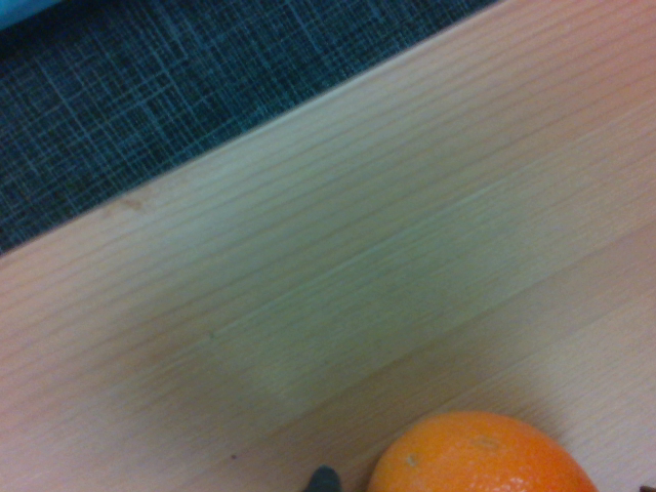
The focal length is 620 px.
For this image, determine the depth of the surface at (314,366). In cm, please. 13.5 cm.
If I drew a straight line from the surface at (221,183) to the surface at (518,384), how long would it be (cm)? 7.9 cm.
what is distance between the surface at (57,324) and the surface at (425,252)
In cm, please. 7.9 cm.
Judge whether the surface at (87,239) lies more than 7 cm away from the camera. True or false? True.
